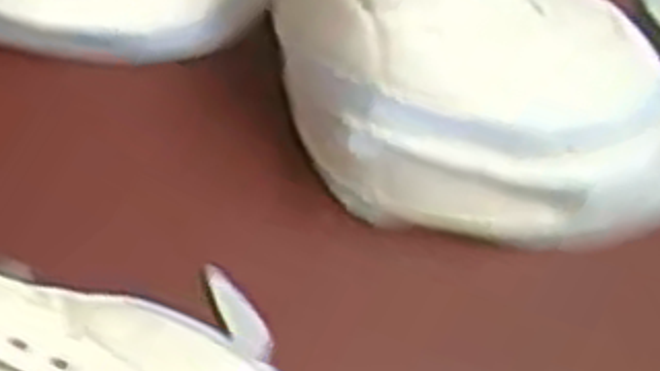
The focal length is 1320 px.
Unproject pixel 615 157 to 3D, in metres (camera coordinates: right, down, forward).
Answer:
(0.137, -0.014, 0.660)

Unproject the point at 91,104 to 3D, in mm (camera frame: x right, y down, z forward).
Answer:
(-127, -43, 697)

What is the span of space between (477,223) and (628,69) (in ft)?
0.351

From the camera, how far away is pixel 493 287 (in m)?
0.667

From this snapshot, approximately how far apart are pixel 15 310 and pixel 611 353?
1.004 ft

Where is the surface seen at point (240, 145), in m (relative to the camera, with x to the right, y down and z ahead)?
(-0.046, -0.021, 0.685)

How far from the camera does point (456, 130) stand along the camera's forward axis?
61.9cm

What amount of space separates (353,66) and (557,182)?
0.116 metres

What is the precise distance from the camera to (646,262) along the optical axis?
67.3 cm

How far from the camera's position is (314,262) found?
673 millimetres

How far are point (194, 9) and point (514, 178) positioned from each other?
183 millimetres

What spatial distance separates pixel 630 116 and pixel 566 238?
67 millimetres

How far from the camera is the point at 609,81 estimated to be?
0.662 m

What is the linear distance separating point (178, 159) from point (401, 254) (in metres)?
0.125

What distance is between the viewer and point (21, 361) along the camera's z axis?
0.454 m

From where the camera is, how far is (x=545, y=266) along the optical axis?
67.0 cm

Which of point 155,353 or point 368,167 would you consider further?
point 368,167

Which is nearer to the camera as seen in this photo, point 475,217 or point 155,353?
point 155,353

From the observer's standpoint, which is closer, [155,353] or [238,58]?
[155,353]

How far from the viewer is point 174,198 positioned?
0.690 metres

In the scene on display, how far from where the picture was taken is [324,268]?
0.672 meters
